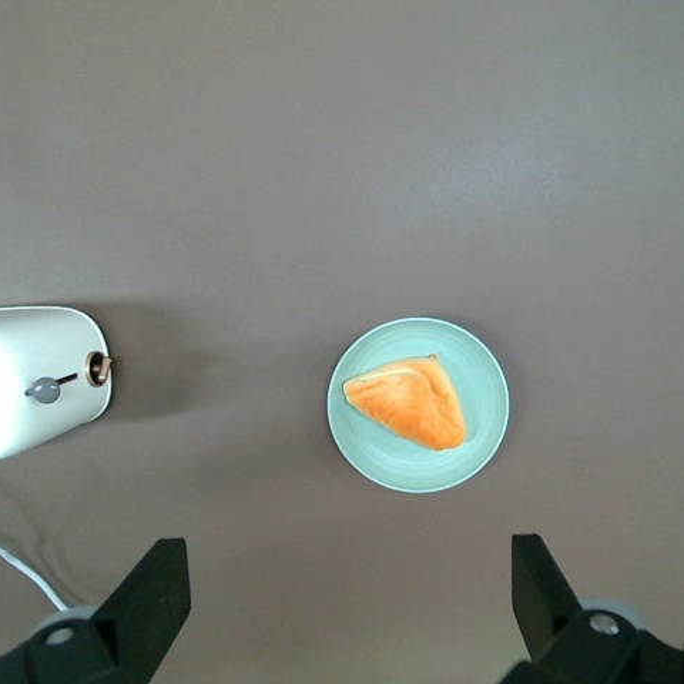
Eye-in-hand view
Prompt: Find the left/right offset of the button near (x=43, y=389) relative to the tips of the gripper. Reply in plain English.
Response: Best guess: 302 millimeters to the left.

Prompt: If we only count the gripper's forward direction, how far is the button near (x=43, y=389) from the fingertips? Reply in plain English.
Response: The button near (x=43, y=389) is 330 millimeters ahead.

